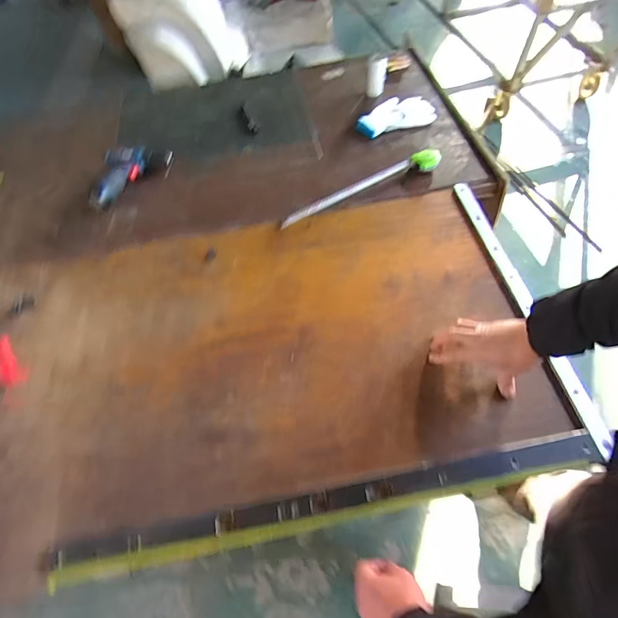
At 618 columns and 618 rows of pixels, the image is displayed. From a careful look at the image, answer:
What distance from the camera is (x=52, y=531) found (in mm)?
613

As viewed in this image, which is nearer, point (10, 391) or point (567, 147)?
point (10, 391)

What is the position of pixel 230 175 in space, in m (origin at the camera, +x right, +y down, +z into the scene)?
(-0.207, -0.353, 1.019)

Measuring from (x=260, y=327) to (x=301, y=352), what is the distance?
10.1 cm

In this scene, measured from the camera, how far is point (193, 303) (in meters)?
0.82

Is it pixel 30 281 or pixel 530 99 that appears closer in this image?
pixel 30 281

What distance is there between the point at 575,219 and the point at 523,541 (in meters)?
1.44

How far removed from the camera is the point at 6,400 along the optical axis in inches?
28.29

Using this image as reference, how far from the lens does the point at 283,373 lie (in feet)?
2.40

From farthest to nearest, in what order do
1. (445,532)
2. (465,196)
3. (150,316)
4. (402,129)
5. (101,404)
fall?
(445,532), (402,129), (465,196), (150,316), (101,404)

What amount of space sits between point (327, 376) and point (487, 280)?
0.39 metres

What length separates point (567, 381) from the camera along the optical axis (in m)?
0.69

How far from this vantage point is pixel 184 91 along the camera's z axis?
119.3 cm

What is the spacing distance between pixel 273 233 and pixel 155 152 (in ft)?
1.50

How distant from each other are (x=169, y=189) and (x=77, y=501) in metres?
0.75

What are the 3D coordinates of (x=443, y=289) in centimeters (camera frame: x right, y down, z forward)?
(27.8, -4.0, 79.6)

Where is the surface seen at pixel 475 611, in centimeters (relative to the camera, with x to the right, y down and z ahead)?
(46.9, 85.1, 108.7)

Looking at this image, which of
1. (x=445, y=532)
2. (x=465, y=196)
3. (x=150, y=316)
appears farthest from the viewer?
(x=445, y=532)

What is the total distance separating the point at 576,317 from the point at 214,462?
598 millimetres

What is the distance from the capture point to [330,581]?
116.7 centimetres

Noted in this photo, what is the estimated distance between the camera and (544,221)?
5.911ft

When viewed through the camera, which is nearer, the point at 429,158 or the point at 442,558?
the point at 429,158

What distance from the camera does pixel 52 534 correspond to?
0.61 meters
